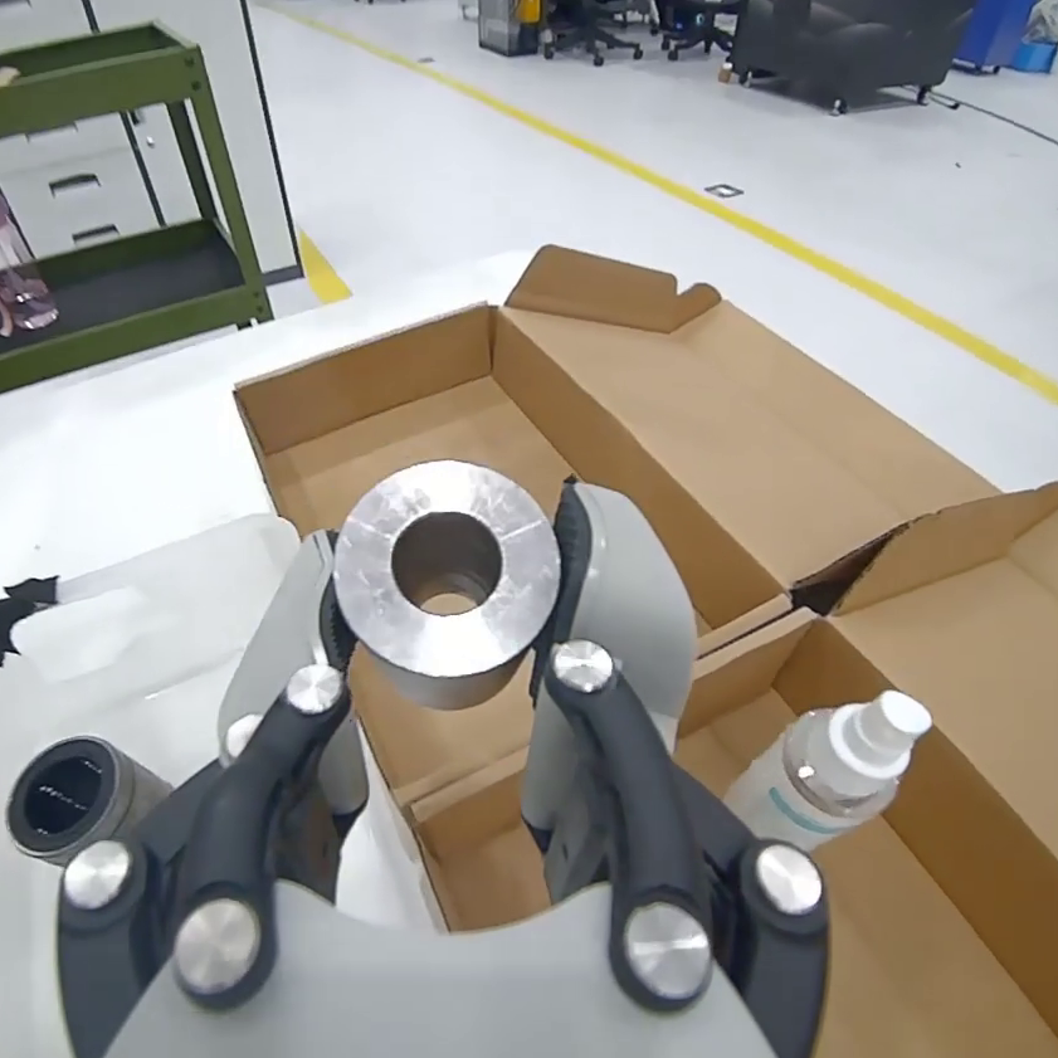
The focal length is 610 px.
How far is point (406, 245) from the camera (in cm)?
202.6
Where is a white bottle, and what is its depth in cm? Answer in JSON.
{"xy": [834, 768], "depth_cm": 19.6}
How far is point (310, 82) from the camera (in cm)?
345.7
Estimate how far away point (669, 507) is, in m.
0.355
